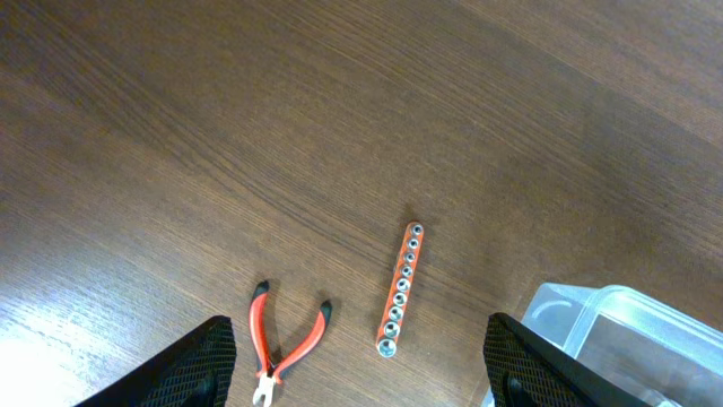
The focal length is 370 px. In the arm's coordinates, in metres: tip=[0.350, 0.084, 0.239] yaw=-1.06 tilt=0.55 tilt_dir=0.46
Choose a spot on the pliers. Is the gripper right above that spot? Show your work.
Pliers: at (272, 372)
Going straight down, the gripper lands at: (352, 265)
Error right in the image ~ -0.070 m
Error up in the image ~ -0.095 m
Image right, in the arm's axes = (cos(yaw), sin(yaw)) = (cos(-1.06), sin(-1.06)) = (0.489, -0.872)
Image up, in the arm's axes = (-sin(yaw), cos(yaw)) = (0.872, 0.489)
Move = error right * image right + error up * image up = -0.070 * (0.489, -0.872) + (-0.095) * (0.872, 0.489) = (-0.117, 0.015) m
New position = tip + move = (0.350, 0.084) + (-0.117, 0.015) = (0.233, 0.099) m
Length of the move = sqrt((-0.117)**2 + 0.015**2) = 0.118 m
Lined up (within 0.02 m)? 0.118 >= 0.02, so no
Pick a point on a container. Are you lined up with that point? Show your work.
Container: at (638, 343)
Going straight down, the gripper lands at: (352, 265)
Error right in the image ~ 0.275 m
Error up in the image ~ -0.074 m
Image right, in the arm's axes = (cos(yaw), sin(yaw)) = (cos(-1.06), sin(-1.06)) = (0.489, -0.872)
Image up, in the arm's axes = (-sin(yaw), cos(yaw)) = (0.872, 0.489)
Move = error right * image right + error up * image up = 0.275 * (0.489, -0.872) + (-0.074) * (0.872, 0.489) = (0.070, -0.276) m
New position = tip + move = (0.350, 0.084) + (0.070, -0.276) = (0.420, -0.192) m
Length of the move = sqrt(0.070**2 + (-0.276)**2) = 0.285 m
Lined up (within 0.02 m)? 0.285 >= 0.02, so no
